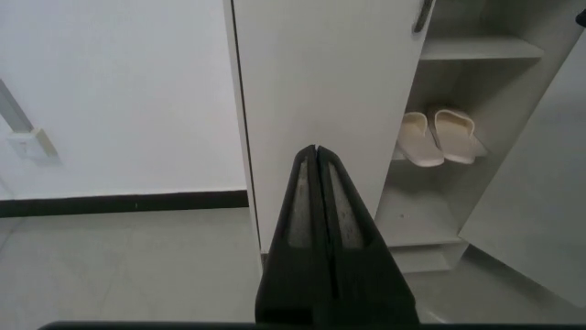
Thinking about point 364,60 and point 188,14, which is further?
point 188,14

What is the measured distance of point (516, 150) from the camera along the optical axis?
21.23 inches

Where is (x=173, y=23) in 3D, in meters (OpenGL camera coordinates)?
(-0.244, 0.297, -0.623)

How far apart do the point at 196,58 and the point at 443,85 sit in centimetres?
60.0

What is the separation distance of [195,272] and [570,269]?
2.766 feet

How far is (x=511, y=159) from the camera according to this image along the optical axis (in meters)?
0.555

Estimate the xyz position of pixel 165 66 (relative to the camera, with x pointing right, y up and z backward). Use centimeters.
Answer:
(-28.4, 22.7, -68.0)

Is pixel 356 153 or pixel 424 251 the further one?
pixel 424 251

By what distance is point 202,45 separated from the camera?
0.655 meters

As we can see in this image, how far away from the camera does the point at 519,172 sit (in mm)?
558

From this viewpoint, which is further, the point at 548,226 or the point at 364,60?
the point at 548,226

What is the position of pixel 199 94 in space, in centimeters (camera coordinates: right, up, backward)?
(-22.3, 17.5, -72.9)

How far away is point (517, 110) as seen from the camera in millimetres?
552

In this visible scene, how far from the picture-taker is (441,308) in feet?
2.473

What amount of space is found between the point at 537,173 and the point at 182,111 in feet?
2.505

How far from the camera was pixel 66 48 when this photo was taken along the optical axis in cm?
64.5

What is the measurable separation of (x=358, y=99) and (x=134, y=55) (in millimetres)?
515

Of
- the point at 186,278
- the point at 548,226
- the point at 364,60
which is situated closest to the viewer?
the point at 364,60

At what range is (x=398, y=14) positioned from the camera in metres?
0.373

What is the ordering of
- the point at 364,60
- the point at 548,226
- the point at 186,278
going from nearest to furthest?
the point at 364,60 < the point at 548,226 < the point at 186,278

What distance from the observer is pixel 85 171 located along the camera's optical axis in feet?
2.831

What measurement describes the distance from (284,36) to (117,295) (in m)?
0.775

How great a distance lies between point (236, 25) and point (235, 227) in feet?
2.210
